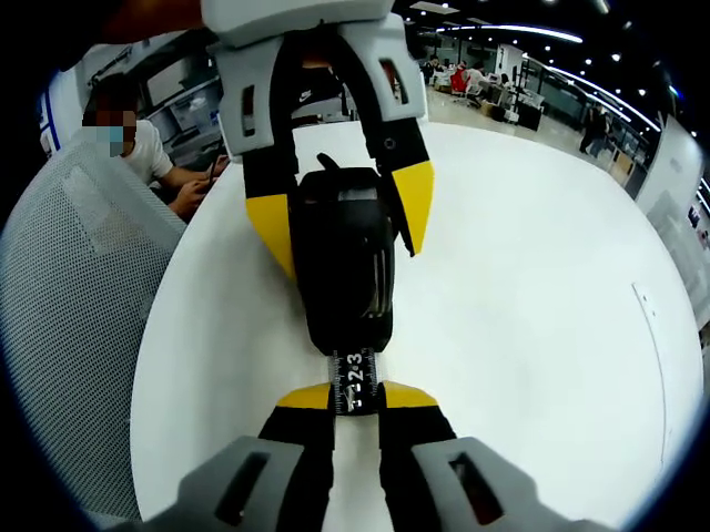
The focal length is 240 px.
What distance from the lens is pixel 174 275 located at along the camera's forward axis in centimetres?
17.6

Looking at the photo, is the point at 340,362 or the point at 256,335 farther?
the point at 256,335

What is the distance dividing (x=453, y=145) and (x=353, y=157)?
175 millimetres

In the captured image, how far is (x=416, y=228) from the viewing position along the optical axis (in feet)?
0.365

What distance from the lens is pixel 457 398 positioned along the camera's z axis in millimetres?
115

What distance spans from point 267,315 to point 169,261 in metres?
0.166

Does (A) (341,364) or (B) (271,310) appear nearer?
(A) (341,364)

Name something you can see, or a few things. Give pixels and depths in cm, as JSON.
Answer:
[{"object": "blade", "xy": [355, 389], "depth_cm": 11.3}, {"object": "case", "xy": [345, 267], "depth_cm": 8.9}]

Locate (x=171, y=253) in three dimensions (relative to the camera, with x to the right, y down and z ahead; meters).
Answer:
(-0.214, -0.025, 0.205)

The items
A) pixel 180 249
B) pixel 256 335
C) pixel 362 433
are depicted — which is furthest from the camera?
pixel 180 249

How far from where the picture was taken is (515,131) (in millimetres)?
2614

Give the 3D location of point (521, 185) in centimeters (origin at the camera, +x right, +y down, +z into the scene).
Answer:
(23.0, -12.7, 25.6)

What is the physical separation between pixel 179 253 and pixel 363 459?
0.247 m

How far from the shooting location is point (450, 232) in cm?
19.5

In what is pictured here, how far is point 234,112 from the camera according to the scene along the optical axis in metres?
0.075

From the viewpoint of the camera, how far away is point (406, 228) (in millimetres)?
111

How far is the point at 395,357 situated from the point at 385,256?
0.072 meters

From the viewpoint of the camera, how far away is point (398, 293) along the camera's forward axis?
16.0cm
